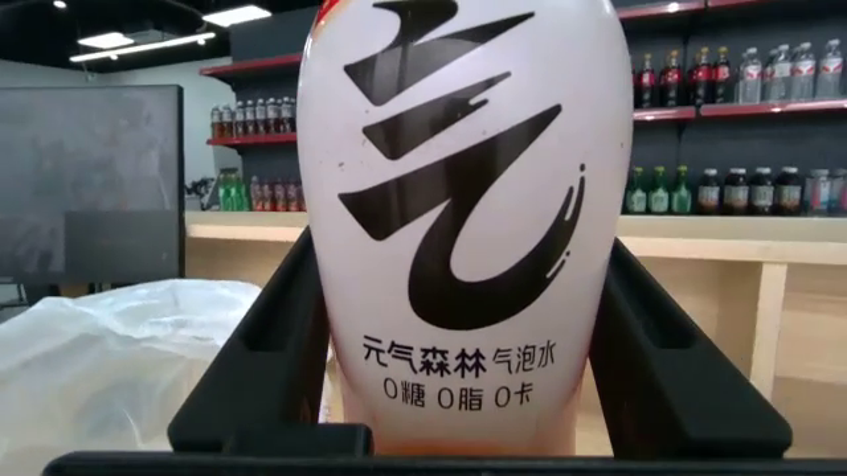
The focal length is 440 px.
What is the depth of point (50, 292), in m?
0.65
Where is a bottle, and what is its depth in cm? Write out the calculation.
Position in the image: (803, 66)
Edges: (801, 99), (806, 42)
Apparent span = sqrt((806 - 801)**2 + (99 - 42)**2) = 57 px
Physical span ~ 20.3 cm
Depth = focal length * physical span / apparent span = 440 * 20.3 / 57 = 156.7 cm
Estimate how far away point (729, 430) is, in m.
0.06
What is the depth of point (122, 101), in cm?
61.6
